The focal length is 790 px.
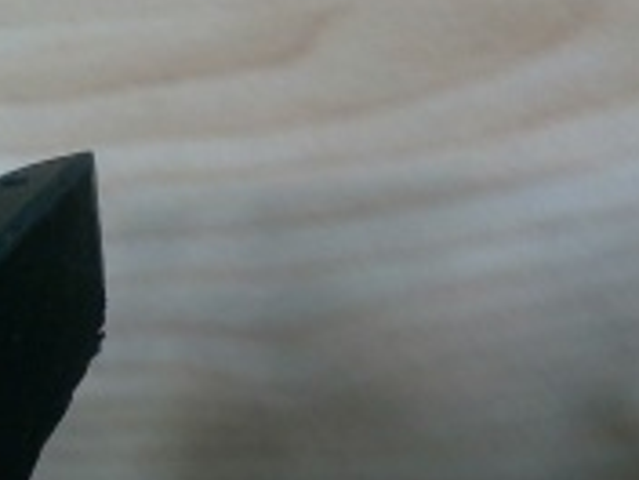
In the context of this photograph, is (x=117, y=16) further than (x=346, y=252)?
Yes

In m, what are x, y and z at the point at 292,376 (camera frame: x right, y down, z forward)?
(-0.004, 0.021, 0.124)

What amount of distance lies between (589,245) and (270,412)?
58 mm

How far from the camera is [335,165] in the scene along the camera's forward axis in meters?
0.139

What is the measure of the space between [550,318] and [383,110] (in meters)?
0.047

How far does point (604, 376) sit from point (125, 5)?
0.114 meters

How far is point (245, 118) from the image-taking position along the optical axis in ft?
0.476

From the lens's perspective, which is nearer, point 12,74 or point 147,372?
point 147,372

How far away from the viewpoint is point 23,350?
7.7cm

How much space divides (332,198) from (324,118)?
0.017m

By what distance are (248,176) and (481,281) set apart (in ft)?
0.144

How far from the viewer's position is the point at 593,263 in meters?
0.129

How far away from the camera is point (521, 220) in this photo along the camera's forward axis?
133 millimetres

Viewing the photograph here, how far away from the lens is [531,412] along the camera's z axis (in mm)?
119

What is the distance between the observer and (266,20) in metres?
0.155

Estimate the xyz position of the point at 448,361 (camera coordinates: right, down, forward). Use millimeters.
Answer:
(20, 18, 123)

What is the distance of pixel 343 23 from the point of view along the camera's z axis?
6.04 inches

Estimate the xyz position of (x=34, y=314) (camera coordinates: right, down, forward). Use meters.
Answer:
(-0.028, 0.007, 0.079)

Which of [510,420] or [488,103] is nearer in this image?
[510,420]

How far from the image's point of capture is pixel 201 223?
0.136m
